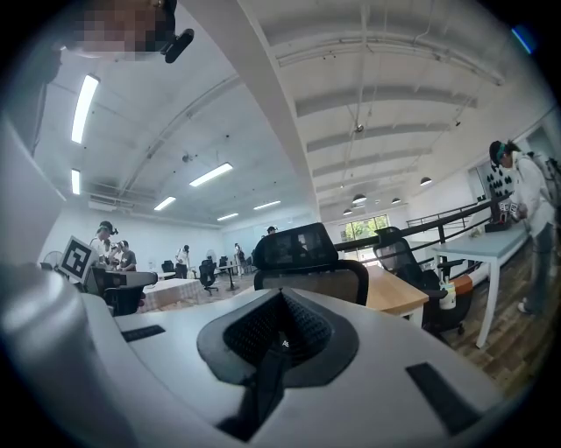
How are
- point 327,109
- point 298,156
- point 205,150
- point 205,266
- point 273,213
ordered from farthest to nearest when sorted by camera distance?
point 273,213 > point 205,266 > point 205,150 > point 327,109 > point 298,156

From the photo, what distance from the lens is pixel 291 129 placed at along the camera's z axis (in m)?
1.12

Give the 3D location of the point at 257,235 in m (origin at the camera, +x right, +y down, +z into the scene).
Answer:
(-1.123, 0.594, 6.154)

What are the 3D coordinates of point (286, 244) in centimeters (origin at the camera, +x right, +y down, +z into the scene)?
(2.2, 9.3, 57.3)

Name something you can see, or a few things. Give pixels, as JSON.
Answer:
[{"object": "black strap", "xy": [264, 389]}]

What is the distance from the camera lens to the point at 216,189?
15.995 ft

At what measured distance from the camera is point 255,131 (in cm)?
264.9

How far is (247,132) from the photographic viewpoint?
8.612 ft

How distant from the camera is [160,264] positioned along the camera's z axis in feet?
13.57

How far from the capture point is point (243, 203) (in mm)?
6599

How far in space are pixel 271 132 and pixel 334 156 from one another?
2414 millimetres

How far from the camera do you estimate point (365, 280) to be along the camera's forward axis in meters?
0.42

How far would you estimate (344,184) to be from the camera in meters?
5.46

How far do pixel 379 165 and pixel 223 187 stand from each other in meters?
6.42

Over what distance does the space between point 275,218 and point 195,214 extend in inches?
150.39

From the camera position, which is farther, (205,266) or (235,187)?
(235,187)

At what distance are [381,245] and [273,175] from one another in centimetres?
437.3

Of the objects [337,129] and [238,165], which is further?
[238,165]
